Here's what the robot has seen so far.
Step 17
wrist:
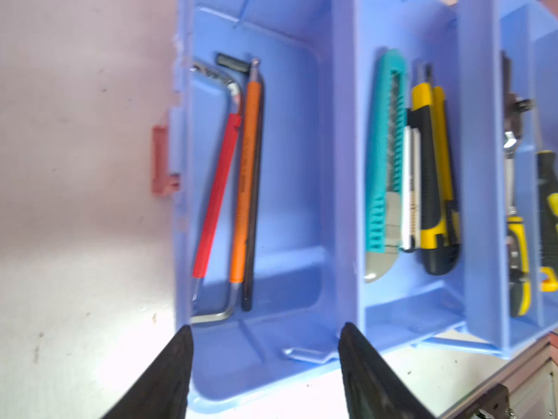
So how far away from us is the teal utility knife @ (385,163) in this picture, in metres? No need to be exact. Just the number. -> 0.17
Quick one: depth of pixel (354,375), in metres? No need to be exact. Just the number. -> 0.08
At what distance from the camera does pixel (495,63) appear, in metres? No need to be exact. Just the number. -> 0.16
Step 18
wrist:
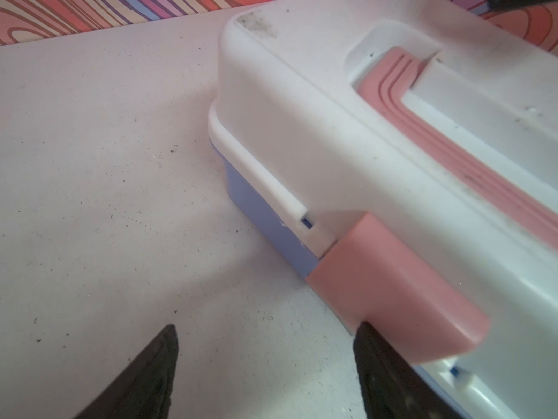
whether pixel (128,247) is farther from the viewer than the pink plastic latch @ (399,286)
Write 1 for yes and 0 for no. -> 1
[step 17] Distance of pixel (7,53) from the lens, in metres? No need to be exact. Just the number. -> 0.13
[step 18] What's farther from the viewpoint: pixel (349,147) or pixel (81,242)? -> pixel (81,242)
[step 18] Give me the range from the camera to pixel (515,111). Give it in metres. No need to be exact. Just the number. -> 0.10
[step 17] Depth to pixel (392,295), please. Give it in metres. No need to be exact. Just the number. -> 0.19
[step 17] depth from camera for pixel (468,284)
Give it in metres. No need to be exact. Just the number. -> 0.18
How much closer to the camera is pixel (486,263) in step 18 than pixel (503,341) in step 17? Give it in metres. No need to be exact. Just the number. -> 0.09
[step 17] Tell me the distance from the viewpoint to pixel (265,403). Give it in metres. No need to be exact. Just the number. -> 0.22
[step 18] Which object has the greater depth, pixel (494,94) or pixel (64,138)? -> pixel (64,138)
